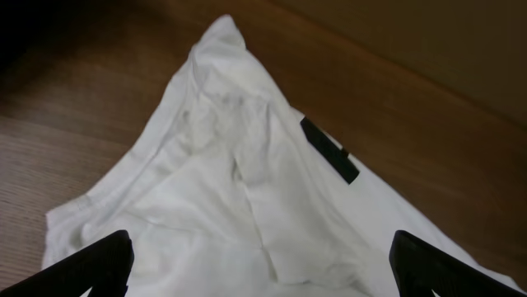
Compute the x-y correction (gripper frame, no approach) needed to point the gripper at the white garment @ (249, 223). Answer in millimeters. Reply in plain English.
In the gripper's frame, pointing the fingers straight at the white garment @ (249, 223) calls for a shift of 12 millimeters left and 95 millimeters down.

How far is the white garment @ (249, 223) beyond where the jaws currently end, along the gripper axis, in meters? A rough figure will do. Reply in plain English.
The white garment @ (249, 223) lies ahead of the gripper tips, along the gripper axis, by 0.12 meters.

